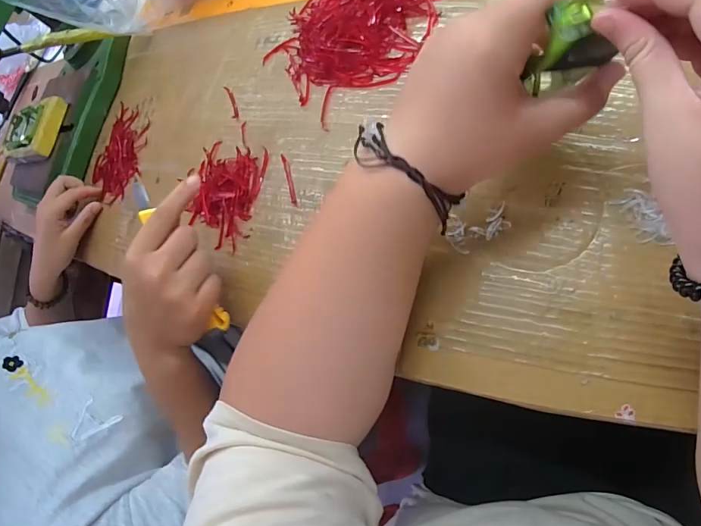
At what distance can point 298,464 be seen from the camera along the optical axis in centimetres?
26.2

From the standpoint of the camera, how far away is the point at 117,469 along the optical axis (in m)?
0.370

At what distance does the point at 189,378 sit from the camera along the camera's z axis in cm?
36.6

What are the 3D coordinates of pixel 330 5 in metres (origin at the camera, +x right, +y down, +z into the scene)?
(-0.032, -0.235, 0.388)

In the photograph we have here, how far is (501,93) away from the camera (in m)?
0.194

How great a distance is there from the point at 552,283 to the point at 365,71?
9.05 inches

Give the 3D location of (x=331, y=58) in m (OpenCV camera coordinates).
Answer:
(-0.025, -0.174, 0.379)

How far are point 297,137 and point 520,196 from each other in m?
0.196

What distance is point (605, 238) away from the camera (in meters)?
0.261

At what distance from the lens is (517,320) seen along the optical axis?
0.276 meters

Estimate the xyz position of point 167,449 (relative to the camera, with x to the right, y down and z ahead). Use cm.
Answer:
(-19.4, 18.0, 41.6)

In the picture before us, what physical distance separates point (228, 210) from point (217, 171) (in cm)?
4.0

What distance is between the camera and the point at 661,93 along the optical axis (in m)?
0.134

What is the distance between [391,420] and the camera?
83.0 cm

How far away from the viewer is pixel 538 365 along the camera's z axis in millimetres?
265
